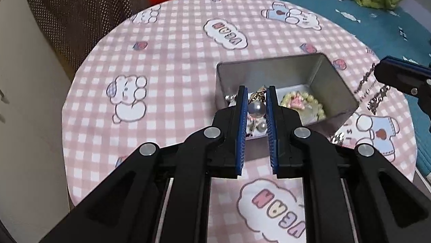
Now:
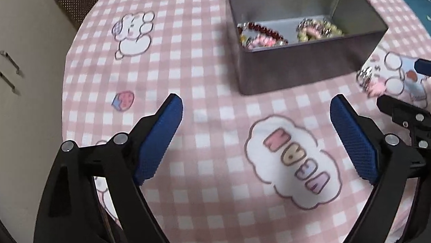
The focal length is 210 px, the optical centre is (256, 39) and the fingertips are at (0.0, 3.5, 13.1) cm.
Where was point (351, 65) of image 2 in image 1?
[326, 133]
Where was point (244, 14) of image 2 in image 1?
[230, 87]
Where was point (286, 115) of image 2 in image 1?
[269, 179]
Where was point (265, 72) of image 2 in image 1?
[252, 144]
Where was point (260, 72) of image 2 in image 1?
[248, 144]
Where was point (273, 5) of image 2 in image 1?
[257, 79]
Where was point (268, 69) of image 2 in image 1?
[254, 141]
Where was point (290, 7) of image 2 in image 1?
[273, 79]
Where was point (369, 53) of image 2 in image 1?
[341, 124]
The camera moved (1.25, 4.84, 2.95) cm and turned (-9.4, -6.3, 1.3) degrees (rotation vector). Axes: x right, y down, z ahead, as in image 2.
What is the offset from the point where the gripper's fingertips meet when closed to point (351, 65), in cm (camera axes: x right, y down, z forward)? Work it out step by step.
Match in image 1: (326, 133)
Lens distortion: too large to triangulate
Depth ≈ 20.2 cm
Right of the camera ≈ 9.9 cm
Down from the camera ≈ 2.7 cm
Offset = (right, down, depth) - fingertips = (9.9, 2.7, 20.2) - (0.0, 3.5, 13.1) = (9.9, -0.8, 7.1) cm
Is that point where the fingertips would close? no
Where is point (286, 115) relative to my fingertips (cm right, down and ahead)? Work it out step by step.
Match in image 1: (269, 179)
Lens distortion: too large to triangulate
Depth ≈ 18.1 cm
Right of the camera ≈ 2.7 cm
Down from the camera ≈ 6.9 cm
Offset = (right, down, depth) - fingertips = (2.7, 6.9, 18.1) - (0.0, 3.5, 13.1) = (2.7, 3.4, 5.0) cm
Is that point where the fingertips would close? no
